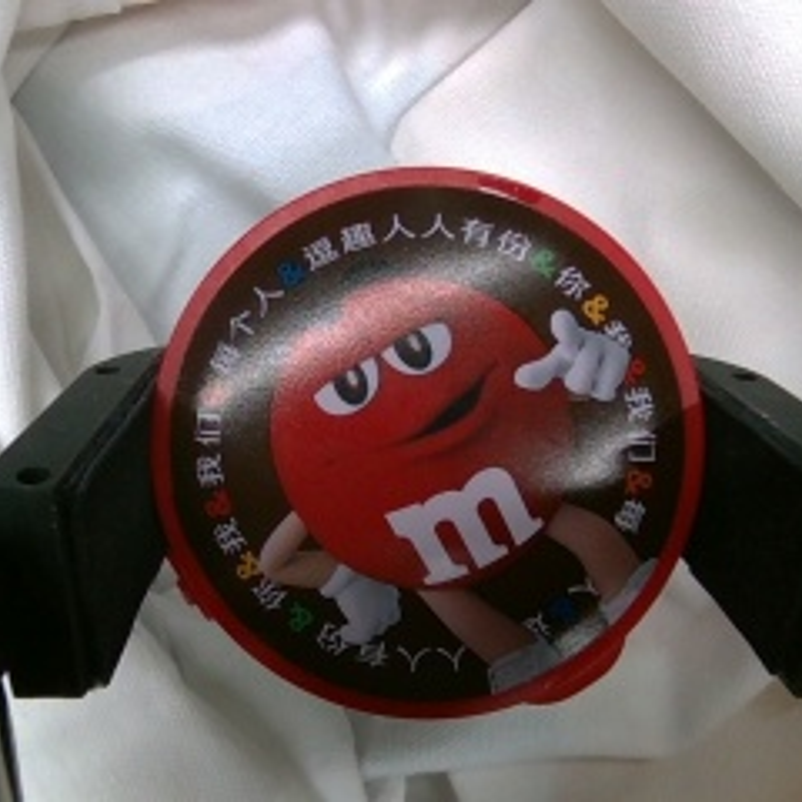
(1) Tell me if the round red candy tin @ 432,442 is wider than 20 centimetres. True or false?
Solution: false
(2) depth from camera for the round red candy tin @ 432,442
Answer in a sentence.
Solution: The camera is separated from the round red candy tin @ 432,442 by 8.5 centimetres.
